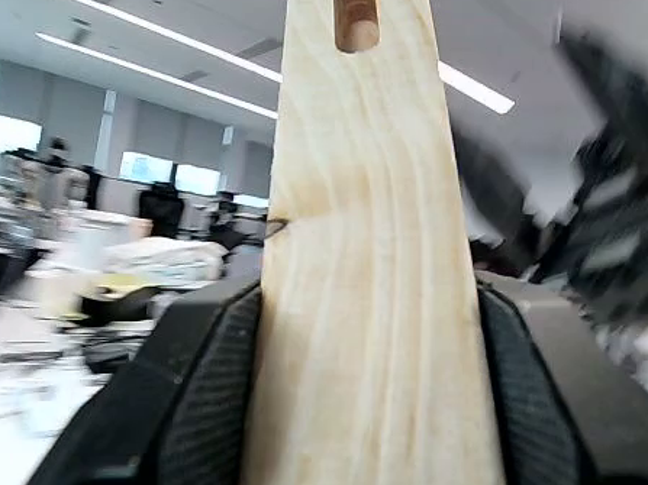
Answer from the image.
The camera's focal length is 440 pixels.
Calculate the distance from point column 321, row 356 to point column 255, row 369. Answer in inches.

approx. 0.5 inches

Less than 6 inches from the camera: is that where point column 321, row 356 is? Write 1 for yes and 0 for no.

1

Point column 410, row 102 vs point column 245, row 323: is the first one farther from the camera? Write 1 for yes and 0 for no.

1

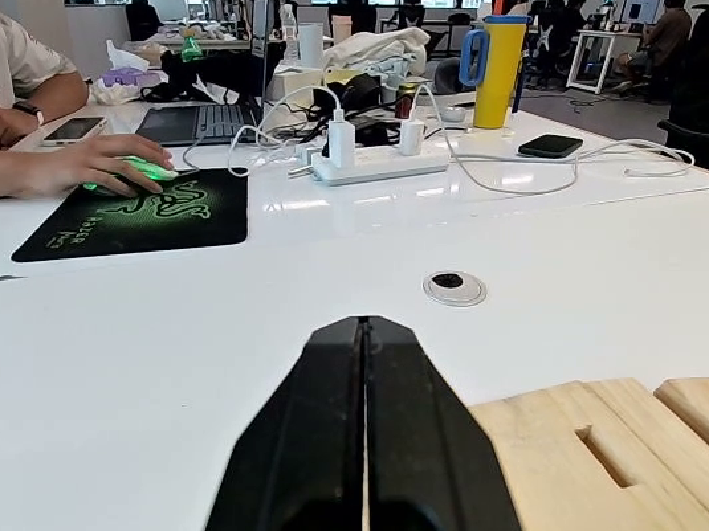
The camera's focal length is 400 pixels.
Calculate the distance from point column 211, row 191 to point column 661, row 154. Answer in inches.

approx. 31.4 inches

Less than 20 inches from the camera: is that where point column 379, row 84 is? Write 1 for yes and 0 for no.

0

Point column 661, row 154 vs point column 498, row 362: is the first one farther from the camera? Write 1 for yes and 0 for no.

1

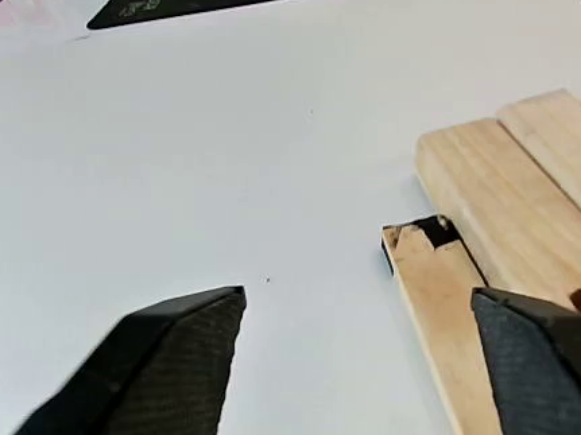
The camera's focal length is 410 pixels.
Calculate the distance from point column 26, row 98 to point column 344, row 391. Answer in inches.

approx. 12.6 inches

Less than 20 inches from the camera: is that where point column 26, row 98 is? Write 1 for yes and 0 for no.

1

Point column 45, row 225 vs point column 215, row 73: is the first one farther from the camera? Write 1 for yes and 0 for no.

0

